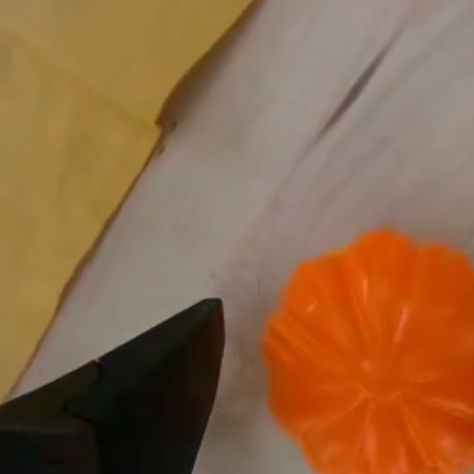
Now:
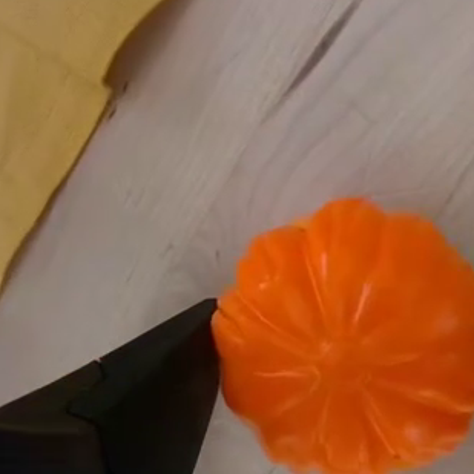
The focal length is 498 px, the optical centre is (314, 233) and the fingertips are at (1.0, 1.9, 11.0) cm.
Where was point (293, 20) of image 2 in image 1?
[327, 68]
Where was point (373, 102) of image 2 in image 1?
[402, 140]
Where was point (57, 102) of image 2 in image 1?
[111, 140]
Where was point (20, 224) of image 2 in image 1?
[75, 253]
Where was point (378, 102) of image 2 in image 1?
[407, 140]
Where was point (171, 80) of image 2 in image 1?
[215, 121]
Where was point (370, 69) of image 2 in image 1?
[399, 111]
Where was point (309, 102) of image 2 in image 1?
[342, 141]
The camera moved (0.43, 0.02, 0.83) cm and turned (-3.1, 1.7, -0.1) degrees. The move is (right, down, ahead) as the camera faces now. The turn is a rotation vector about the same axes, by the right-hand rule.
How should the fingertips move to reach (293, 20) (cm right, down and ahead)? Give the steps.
Same point in image 1: (327, 68)
Lens distortion: small
Without the rotation = (327, 68) rotated by (3.1, -1.7, 0.1) degrees = (313, 38)
Disparity in x = 313 - 293 = 20 px
Pixels from centre = 313 - 314 = -1 px
Depth = (focal length * move right - pixels from centre * move ahead) / disparity = (498 * 0.43 - (-1) * 0.83) / 20 = (214.14 - (-0.83)) / 20 = 214.97 / 20 = 10.7 cm
Right of the camera = (x - centre x) * depth / focal length = (293 - 314) * 10.7 / 498 = -0.5 cm
Down from the camera = (y - centre y) * depth / focal length = (20 - 233) * 10.7 / 498 = -4.6 cm
Offset = (right, down, depth) - fingertips = (-0.5, -4.6, 10.7) - (1.0, 1.9, 11.0) = (-1.5, -6.5, -0.3) cm
Would the fingertips close on that exact spot? no
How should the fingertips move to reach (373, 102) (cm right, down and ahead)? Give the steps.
Same point in image 1: (402, 140)
Lens distortion: small
Without the rotation = (402, 140) rotated by (3.1, -1.7, 0.1) degrees = (388, 112)
Disparity in x = 388 - 373 = 15 px
Pixels from centre = 388 - 314 = 74 px
Depth = (focal length * move right - pixels from centre * move ahead) / disparity = (498 * 0.43 - 74 * 0.83) / 15 = (214.14 - 61.42) / 15 = 152.72 / 15 = 10.2 cm
Right of the camera = (x - centre x) * depth / focal length = (373 - 314) * 10.2 / 498 = 1.2 cm
Down from the camera = (y - centre y) * depth / focal length = (102 - 233) * 10.2 / 498 = -2.7 cm
Offset = (right, down, depth) - fingertips = (1.2, -2.7, 10.2) - (1.0, 1.9, 11.0) = (0.2, -4.6, -0.8) cm
Would the fingertips close on that exact spot? no
